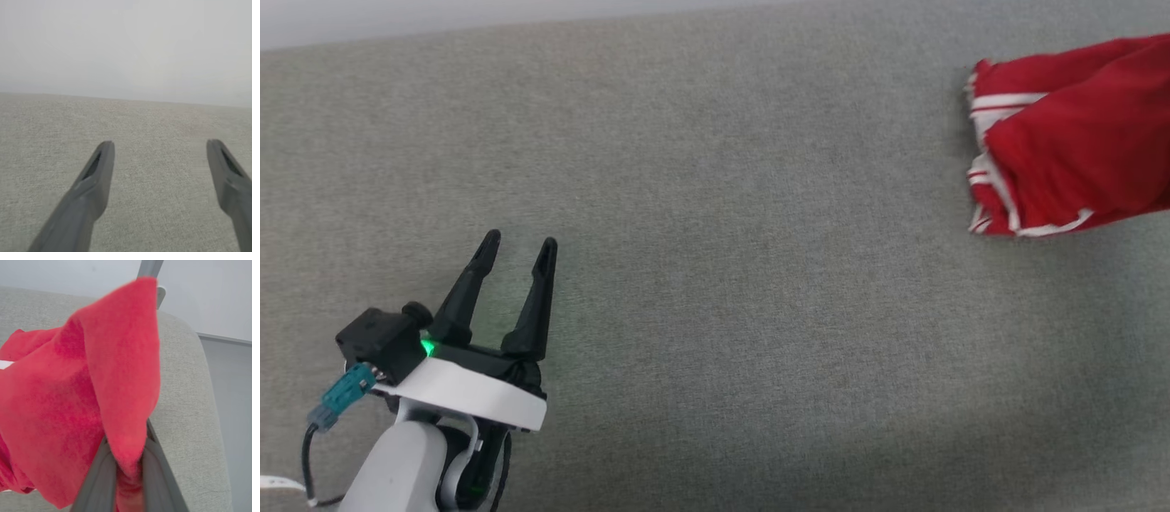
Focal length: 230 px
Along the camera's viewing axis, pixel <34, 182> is 21.1cm out.
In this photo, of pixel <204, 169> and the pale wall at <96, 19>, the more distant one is the pale wall at <96, 19>.
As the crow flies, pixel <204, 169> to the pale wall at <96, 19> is 35.3cm.
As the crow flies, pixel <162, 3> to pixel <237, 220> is 48.0cm.
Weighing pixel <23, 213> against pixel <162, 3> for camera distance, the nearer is pixel <23, 213>.
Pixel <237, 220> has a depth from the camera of 7.0cm.
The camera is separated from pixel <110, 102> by 35.7cm.
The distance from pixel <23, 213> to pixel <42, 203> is 1.4cm.
